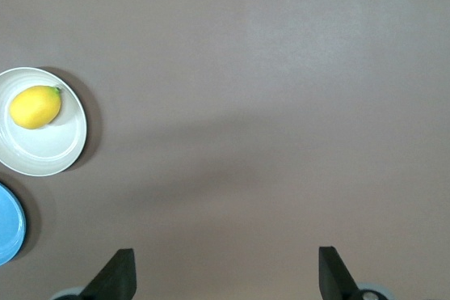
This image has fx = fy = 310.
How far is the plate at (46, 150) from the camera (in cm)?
56.7
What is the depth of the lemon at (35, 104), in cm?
50.1
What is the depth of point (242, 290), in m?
0.624
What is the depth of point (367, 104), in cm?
54.8
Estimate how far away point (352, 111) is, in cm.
55.2
